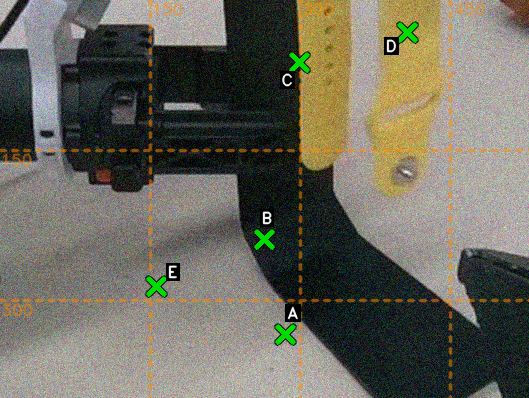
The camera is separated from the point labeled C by 0.251 metres.
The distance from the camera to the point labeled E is 0.316 metres.
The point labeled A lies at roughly 0.291 metres from the camera.
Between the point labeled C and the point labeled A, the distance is 0.112 metres.
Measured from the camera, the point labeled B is 0.333 metres away.
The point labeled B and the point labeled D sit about 0.133 metres from each other.
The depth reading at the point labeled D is 0.231 metres.
